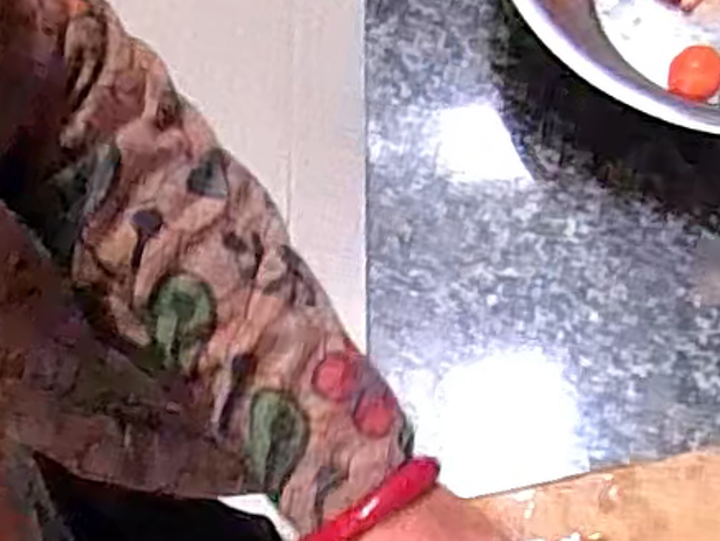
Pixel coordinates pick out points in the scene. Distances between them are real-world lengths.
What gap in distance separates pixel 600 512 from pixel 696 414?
2.98 inches

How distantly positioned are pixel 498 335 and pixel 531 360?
0.88 inches

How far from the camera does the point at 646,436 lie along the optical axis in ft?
1.572

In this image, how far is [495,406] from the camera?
0.500 meters

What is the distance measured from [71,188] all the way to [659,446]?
300 millimetres

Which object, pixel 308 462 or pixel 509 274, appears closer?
pixel 308 462

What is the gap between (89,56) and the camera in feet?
1.186

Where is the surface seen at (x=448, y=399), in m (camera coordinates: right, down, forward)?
(0.048, 0.068, 0.505)

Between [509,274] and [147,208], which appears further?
[509,274]

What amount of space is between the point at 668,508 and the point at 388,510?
0.152m

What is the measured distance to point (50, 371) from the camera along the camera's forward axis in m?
0.351

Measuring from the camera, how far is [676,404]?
1.581 feet

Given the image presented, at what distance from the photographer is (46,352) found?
350 millimetres

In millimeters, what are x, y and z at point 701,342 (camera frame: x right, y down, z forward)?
(181, 38, 490)

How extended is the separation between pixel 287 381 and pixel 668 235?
0.799ft

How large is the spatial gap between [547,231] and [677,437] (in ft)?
0.434

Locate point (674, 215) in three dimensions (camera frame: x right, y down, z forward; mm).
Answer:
(175, -31, 517)

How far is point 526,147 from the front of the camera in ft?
1.790

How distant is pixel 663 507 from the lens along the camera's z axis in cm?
44.8

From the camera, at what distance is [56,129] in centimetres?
35.7
